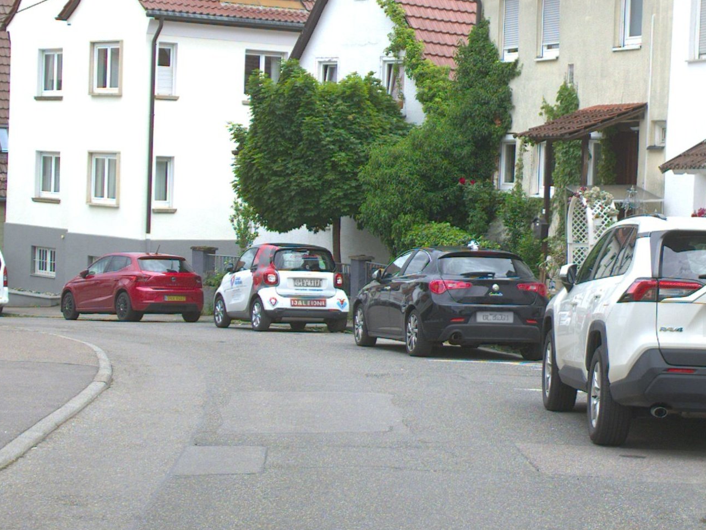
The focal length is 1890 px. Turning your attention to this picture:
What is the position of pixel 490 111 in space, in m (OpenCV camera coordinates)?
(2.54, -2.81, 34.79)

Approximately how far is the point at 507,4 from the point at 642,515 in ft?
85.4

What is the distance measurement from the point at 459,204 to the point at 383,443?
71.5 feet

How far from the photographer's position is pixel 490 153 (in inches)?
1383

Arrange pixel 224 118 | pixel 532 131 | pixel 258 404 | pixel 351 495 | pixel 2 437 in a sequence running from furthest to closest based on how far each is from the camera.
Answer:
pixel 224 118 > pixel 532 131 > pixel 258 404 > pixel 2 437 > pixel 351 495

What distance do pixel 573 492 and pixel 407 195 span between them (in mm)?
24164

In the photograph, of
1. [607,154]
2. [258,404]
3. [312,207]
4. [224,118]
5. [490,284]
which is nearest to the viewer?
[258,404]

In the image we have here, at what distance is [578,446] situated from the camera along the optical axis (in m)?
13.5

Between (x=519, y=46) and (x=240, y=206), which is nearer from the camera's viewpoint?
(x=519, y=46)

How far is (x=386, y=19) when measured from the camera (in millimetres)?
40967

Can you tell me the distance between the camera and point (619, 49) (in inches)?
1219

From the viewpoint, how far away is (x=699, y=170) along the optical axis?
25258mm

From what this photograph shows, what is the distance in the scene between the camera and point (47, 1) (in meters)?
53.8

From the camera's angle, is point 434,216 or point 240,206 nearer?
point 434,216

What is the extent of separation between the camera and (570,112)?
32431 mm

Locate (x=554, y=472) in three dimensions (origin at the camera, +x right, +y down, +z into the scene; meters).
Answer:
(1.28, 1.30, 11.89)

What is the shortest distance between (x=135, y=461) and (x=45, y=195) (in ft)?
140

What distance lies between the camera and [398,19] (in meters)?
40.6

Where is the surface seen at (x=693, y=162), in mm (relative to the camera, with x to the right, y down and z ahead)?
(4580, -1363, 25313)

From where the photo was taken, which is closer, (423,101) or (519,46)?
(519,46)

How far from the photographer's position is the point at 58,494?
10507mm

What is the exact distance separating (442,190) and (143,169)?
1503 cm

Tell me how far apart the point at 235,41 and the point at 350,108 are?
1138 cm
